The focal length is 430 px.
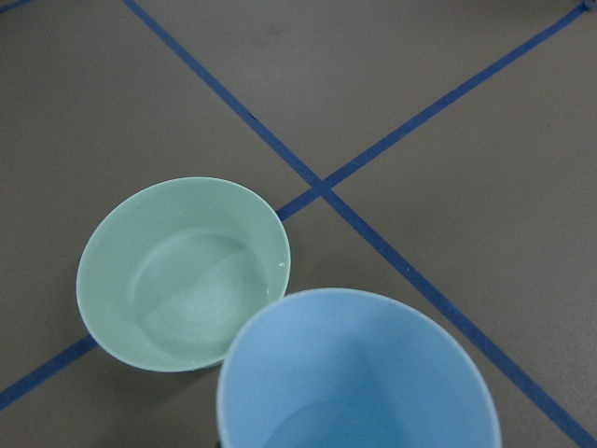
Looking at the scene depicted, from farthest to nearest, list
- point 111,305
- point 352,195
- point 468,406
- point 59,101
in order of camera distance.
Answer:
point 59,101 → point 352,195 → point 111,305 → point 468,406

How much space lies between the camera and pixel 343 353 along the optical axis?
15.3 cm

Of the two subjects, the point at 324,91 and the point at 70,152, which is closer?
the point at 70,152

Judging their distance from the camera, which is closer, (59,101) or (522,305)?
(522,305)

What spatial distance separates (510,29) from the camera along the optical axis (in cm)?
39.4

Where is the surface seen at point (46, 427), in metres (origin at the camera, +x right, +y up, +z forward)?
(-0.138, -0.112, 0.234)

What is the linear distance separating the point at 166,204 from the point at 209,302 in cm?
6.7

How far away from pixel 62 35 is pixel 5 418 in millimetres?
324

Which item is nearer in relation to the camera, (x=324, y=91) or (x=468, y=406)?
(x=468, y=406)

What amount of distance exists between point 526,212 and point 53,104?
37.4cm

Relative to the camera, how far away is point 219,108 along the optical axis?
34.9 cm

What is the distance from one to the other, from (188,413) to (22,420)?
0.300 ft

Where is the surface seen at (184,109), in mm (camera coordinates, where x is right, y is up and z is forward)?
(-93, 91, 348)

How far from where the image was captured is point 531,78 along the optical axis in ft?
1.188

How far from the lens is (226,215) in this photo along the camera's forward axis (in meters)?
0.279

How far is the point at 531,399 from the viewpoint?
0.241 metres

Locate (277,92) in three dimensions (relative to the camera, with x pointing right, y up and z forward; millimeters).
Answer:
(-18, 108, 358)

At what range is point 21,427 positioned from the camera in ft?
0.769

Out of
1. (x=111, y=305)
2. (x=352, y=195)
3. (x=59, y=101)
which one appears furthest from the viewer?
(x=59, y=101)

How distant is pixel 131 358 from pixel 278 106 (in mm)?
220

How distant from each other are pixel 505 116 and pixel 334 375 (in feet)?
0.911

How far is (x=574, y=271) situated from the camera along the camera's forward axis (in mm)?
279

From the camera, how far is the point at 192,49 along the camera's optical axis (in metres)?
0.383
